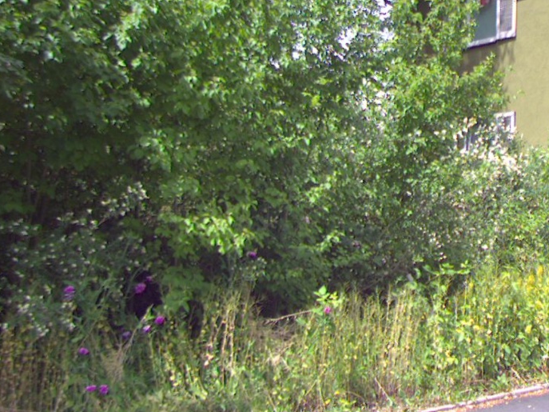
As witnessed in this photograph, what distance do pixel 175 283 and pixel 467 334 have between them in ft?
7.87

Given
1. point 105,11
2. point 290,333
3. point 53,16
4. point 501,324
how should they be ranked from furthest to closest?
point 501,324 → point 290,333 → point 105,11 → point 53,16

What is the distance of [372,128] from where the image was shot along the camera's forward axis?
7635 millimetres

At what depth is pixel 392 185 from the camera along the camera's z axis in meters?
8.26

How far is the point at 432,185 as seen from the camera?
7921 mm

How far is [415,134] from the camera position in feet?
25.7

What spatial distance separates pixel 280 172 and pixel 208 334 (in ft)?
4.97

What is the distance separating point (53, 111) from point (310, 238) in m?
2.60

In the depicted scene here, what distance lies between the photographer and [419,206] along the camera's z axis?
7399 millimetres

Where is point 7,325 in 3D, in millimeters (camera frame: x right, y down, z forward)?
(-1481, 643, 4642)

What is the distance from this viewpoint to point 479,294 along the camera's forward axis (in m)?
6.80

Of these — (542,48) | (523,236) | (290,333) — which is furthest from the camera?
(542,48)

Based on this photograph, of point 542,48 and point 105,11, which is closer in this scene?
point 105,11

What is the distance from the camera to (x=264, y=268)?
21.3ft

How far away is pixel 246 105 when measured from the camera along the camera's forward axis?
721 cm

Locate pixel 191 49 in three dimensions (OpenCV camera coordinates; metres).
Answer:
(-0.60, -1.11, 5.98)

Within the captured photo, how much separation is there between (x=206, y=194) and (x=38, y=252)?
141 cm

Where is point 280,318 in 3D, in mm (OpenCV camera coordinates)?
(66, 943, 6918)

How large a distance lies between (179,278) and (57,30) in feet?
6.10

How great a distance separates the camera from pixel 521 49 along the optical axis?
15.4 meters

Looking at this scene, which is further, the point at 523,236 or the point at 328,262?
the point at 523,236

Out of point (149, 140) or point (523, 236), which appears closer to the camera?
point (149, 140)

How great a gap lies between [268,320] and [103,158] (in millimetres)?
2013
